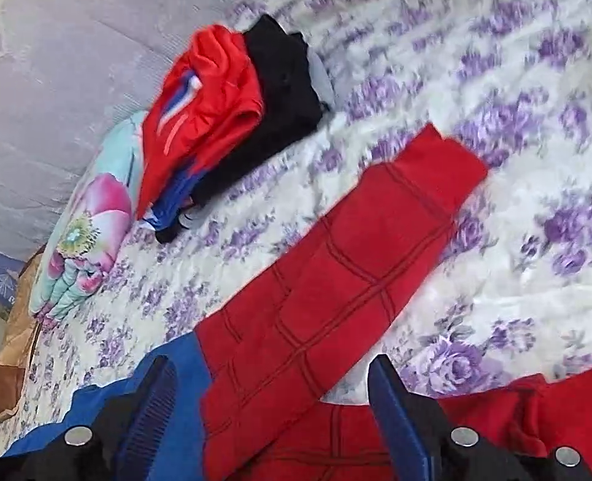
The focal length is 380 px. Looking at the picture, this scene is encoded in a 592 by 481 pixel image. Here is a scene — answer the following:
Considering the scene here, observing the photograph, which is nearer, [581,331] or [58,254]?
[581,331]

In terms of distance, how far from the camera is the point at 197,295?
354 millimetres

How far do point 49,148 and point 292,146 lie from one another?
32.19 inches

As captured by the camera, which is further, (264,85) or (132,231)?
(132,231)

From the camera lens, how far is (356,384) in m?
0.182

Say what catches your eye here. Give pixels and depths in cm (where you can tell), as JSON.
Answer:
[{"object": "red web-patterned leg", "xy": [332, 265]}, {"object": "bedspread", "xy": [546, 191], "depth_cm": 16.3}]

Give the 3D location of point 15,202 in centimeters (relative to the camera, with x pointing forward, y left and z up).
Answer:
(95.8, 88.4, 13.9)

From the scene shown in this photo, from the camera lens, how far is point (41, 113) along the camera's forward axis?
0.769 m

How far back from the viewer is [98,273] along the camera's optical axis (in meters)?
0.582

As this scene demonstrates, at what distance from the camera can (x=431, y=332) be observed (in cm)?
17.0

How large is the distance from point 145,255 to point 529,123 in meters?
0.519

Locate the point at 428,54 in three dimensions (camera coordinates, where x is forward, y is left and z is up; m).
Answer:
(0.320, -0.130, 0.181)

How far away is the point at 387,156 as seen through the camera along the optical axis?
277 mm

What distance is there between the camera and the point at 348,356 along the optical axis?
0.605ft

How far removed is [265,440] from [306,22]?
0.559 meters

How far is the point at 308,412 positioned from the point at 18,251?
1.376 meters

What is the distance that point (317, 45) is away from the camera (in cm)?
51.4

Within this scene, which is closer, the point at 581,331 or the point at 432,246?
the point at 581,331
